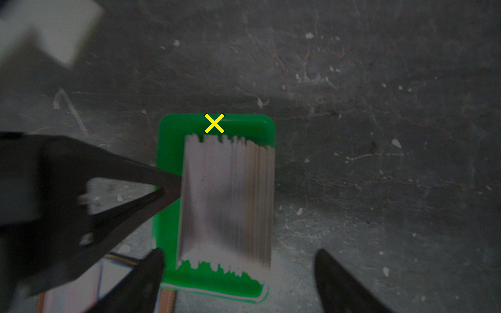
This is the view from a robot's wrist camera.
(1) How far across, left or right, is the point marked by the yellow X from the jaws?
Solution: Left by 1.8 centimetres.
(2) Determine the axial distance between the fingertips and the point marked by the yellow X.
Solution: 7.6 centimetres.
